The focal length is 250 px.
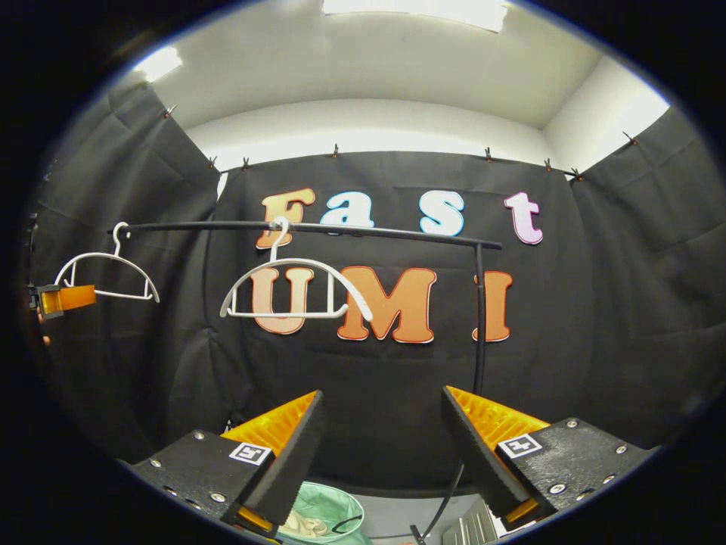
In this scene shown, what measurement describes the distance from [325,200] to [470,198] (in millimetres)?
707

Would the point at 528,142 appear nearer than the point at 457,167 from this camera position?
No

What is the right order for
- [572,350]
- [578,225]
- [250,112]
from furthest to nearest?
[250,112], [578,225], [572,350]

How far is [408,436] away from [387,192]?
127.3cm

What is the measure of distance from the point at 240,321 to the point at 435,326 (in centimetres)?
88.9

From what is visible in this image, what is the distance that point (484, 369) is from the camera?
0.826m

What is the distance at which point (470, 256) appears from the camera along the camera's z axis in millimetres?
938

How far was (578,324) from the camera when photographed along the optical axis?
781 millimetres

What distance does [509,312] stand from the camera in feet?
2.846

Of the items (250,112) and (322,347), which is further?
(250,112)

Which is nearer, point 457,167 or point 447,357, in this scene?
point 447,357

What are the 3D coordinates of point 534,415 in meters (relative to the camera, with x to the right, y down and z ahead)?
(0.790, 0.758, 0.717)

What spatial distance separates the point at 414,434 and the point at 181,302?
1254 mm

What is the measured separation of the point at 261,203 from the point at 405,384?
1.243 metres

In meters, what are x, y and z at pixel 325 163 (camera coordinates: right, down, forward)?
(-0.218, -0.699, 1.229)

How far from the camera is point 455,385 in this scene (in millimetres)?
827

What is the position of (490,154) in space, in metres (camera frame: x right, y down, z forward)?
(0.782, -0.845, 1.192)

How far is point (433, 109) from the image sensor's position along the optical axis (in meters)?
1.930

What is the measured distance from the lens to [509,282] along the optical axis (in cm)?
88.8

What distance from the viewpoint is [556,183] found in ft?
3.282

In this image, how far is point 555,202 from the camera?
968 millimetres

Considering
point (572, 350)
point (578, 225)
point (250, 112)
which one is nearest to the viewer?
point (572, 350)

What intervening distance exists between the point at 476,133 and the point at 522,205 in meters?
1.546
